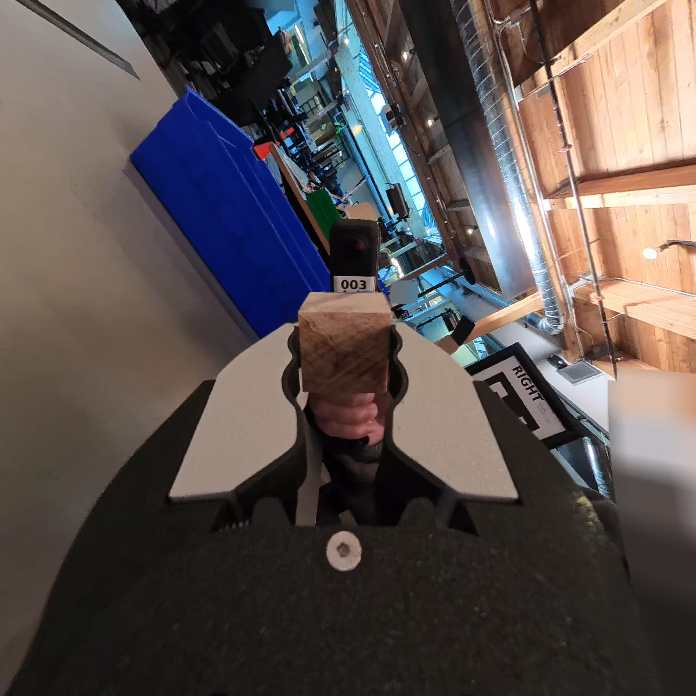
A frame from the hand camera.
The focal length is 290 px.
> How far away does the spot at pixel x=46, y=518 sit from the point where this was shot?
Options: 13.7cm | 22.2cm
13.7cm
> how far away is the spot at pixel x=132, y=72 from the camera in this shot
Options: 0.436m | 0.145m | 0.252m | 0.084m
0.436m
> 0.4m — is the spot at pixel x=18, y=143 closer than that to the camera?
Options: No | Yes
Yes
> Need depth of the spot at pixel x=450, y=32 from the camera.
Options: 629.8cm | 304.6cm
304.6cm
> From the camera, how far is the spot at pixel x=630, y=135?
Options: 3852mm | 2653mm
2653mm
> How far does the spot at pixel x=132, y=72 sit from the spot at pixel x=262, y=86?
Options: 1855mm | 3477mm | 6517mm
1855mm
